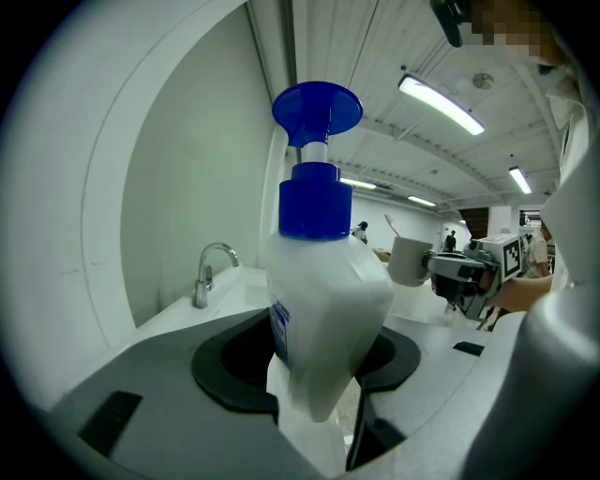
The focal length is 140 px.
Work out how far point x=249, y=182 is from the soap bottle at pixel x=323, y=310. I'd say 144.9 centimeters.
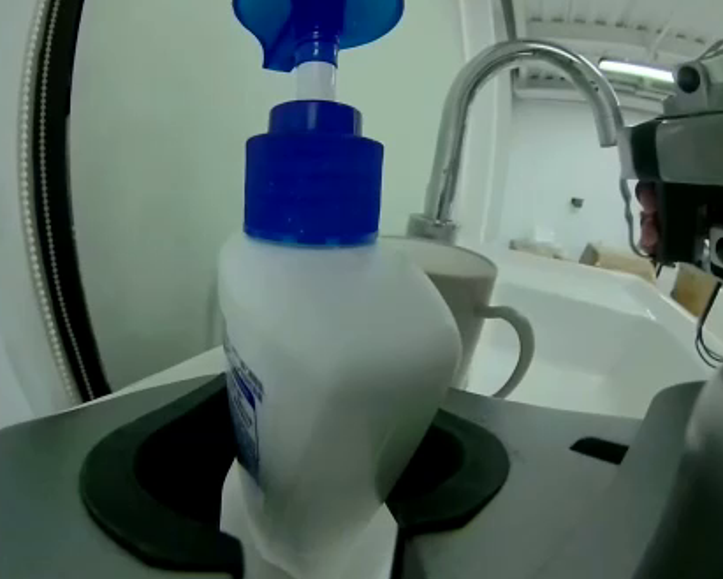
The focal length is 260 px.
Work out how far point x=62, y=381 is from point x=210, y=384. I'd say 20.2 centimeters.
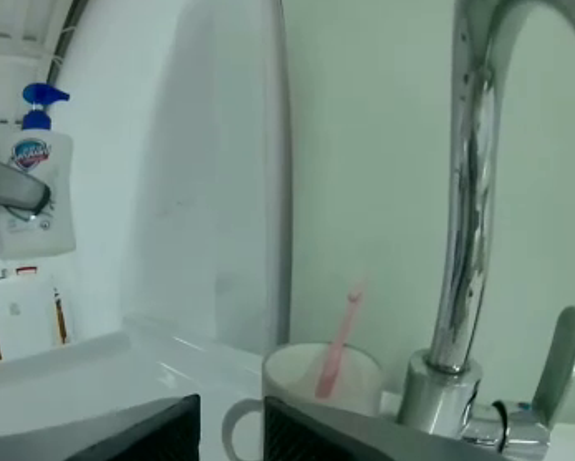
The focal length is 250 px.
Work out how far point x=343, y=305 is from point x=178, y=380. I'd say 27.3 centimeters.
